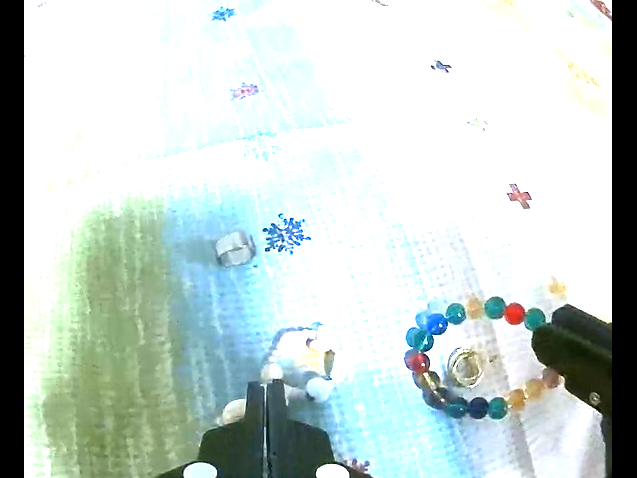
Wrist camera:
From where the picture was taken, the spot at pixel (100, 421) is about 13.9 cm away.
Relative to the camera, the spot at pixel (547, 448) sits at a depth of 15.5 cm.
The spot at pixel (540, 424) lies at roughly 16.1 cm from the camera.
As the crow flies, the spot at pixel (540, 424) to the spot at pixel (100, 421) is 20.0 cm.
